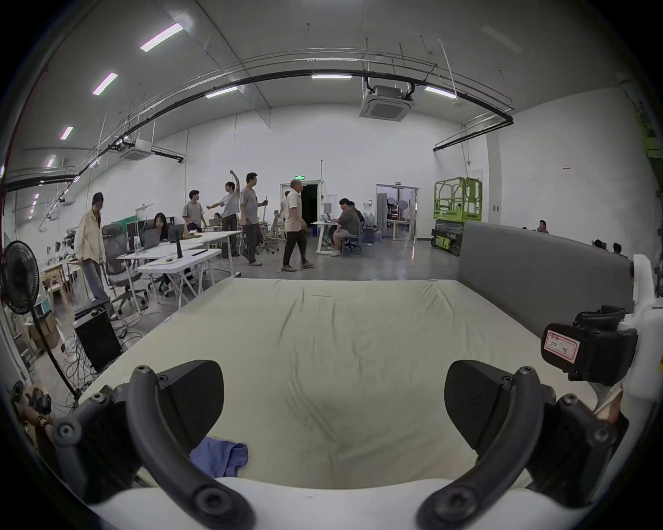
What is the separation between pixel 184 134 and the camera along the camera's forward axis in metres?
5.951

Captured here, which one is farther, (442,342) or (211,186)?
(211,186)

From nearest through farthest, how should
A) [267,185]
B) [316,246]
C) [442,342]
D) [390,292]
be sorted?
[442,342]
[390,292]
[316,246]
[267,185]

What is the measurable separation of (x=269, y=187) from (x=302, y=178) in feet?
4.234

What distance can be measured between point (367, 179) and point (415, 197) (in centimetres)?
202.1

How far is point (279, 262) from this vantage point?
405.5 centimetres

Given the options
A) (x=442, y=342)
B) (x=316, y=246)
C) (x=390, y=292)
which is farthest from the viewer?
(x=316, y=246)

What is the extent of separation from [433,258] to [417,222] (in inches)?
123.51

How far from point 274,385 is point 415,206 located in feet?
25.546

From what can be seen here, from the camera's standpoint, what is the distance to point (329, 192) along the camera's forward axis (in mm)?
6855

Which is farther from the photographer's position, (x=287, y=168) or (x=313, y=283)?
(x=287, y=168)

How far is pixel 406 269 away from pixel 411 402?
350.4 centimetres

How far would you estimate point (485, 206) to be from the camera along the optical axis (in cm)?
576.9

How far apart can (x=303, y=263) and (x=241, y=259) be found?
1714 millimetres

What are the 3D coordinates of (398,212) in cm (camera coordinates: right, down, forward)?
(263.8, -210.5, 733.4)

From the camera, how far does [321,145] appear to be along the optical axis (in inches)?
251.49

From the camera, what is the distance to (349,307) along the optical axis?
41.87 inches

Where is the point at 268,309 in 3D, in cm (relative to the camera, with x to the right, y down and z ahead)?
(-35.0, 24.2, 103.5)

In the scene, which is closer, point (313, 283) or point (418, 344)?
point (418, 344)

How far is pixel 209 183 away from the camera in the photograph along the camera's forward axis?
661.7 centimetres

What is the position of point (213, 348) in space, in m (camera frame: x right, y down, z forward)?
(-0.491, 0.345, 0.673)

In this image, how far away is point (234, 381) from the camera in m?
0.531

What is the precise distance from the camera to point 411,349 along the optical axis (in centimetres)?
69.8
